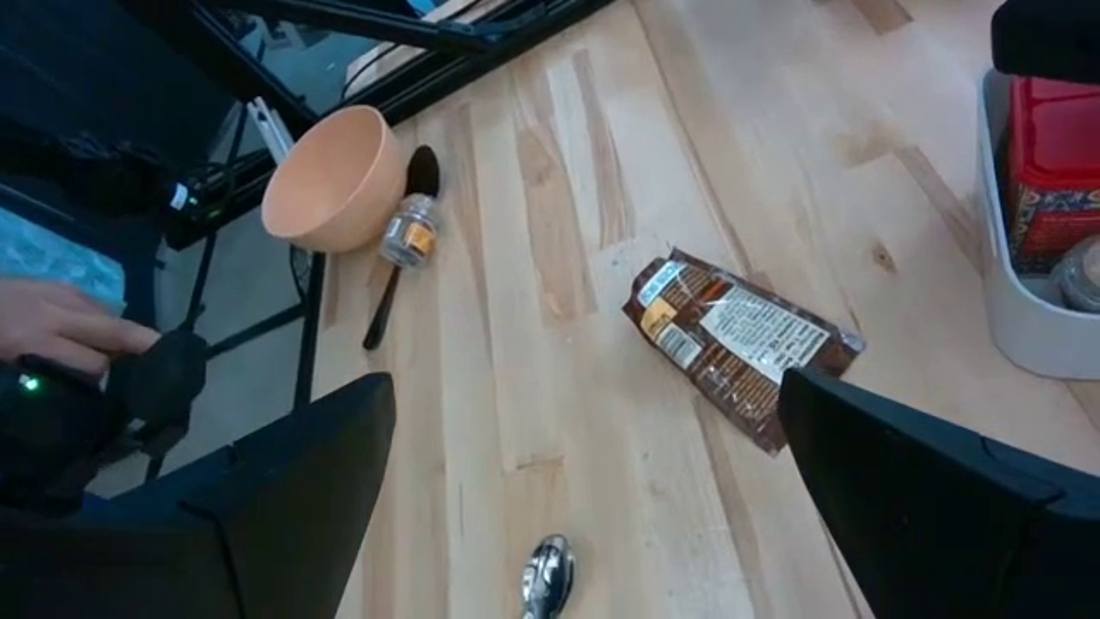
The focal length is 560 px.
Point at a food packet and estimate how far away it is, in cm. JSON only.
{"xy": [727, 329], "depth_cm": 32.8}
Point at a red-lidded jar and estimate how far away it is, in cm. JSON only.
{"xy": [1052, 215], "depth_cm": 23.5}
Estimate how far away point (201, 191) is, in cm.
73.6
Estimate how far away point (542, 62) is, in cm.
55.8
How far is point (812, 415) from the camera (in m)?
0.097
